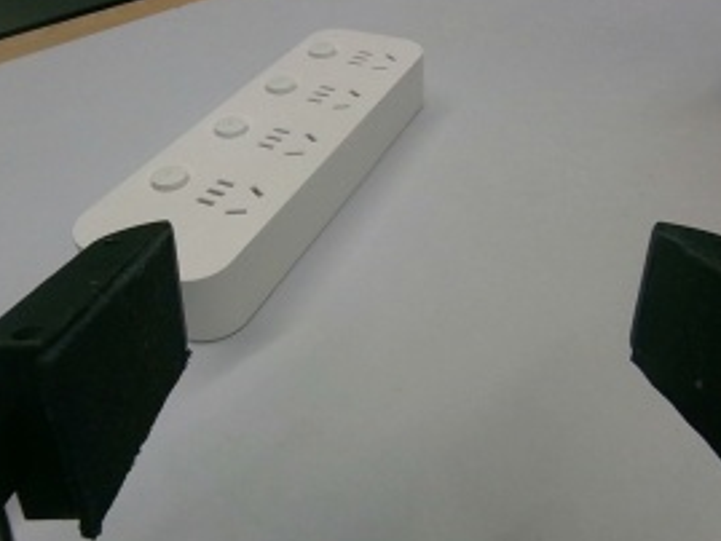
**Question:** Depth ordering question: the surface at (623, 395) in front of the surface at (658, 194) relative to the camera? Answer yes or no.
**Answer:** yes

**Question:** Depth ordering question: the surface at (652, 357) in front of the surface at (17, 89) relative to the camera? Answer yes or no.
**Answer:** yes

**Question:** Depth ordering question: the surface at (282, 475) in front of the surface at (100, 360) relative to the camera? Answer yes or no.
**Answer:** no

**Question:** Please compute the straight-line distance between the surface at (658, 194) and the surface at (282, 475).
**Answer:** about 0.207 m

